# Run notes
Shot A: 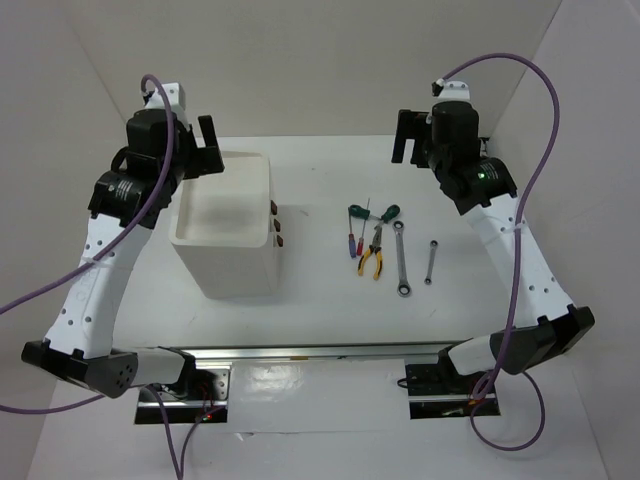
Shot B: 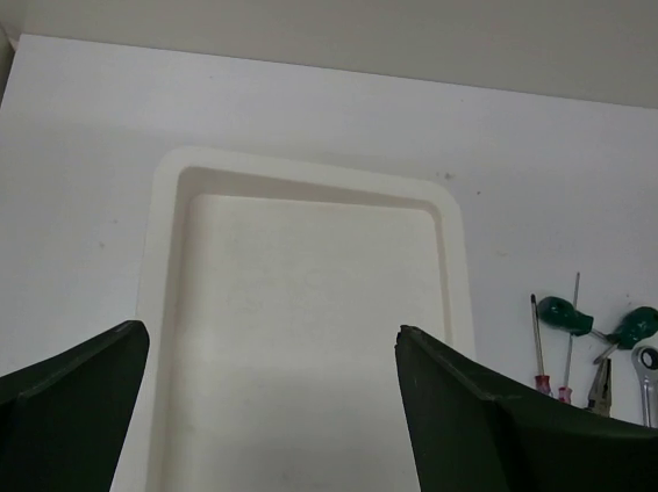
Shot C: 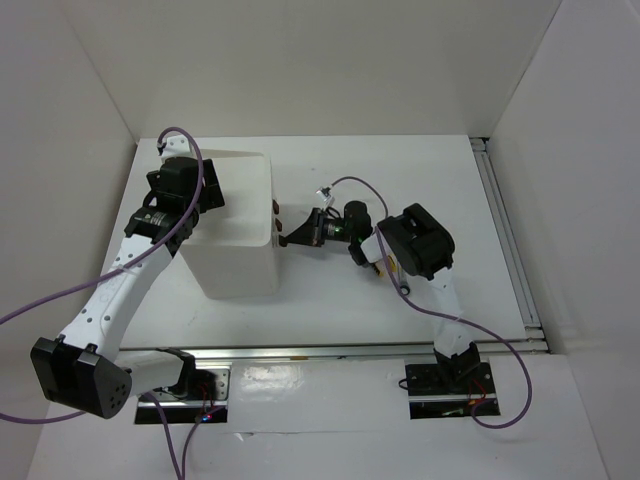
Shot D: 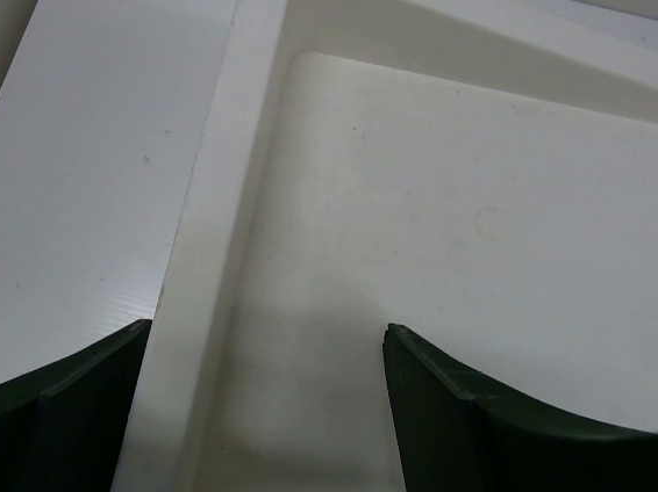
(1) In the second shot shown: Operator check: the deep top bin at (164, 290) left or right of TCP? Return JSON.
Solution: {"result": "left"}
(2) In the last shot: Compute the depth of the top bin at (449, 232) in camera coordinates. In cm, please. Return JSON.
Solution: {"result_cm": 15.5}
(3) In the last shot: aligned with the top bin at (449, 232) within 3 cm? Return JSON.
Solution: {"result": false}
